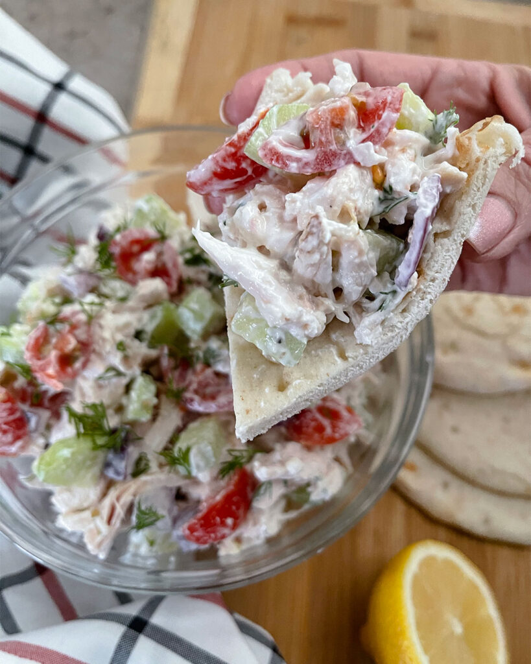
Input: Camera-to-surface at 393,96 range? I need it in mm.
Output: 192 mm
Input: The pita bread crust at 339,341 is how far from the camera? I need it in mm.
Output: 211 mm
Input: As seen in the photo, which lies farther from the camera: the fresh dill sprig at 96,426 or the green cucumber chunk at 266,334?
Output: the fresh dill sprig
Input: Tell me the distance between the fresh dill sprig at 96,426 and the green cucumber chunk at 266,334. I need it in mm.
Output: 87 mm
Input: What is the depth value of the sliced red onion at 419,227? I need it in mm.
Output: 188 mm
Input: which is nearer, the cherry tomato half at 323,423 or the red tomato piece at 334,131
Output: the red tomato piece
Input: Need to know if the surface at 354,194 is further from the camera than the surface at 150,369.
Output: no
